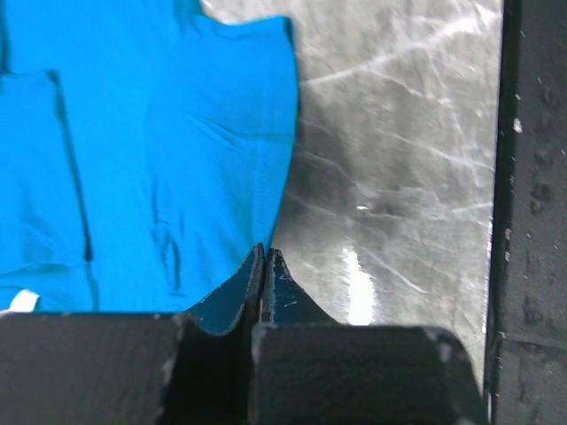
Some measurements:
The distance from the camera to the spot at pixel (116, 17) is 0.265 m.
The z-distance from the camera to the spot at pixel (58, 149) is 0.305 m.
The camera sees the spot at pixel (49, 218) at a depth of 0.316 m.
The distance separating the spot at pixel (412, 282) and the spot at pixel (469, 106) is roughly 0.097 m.
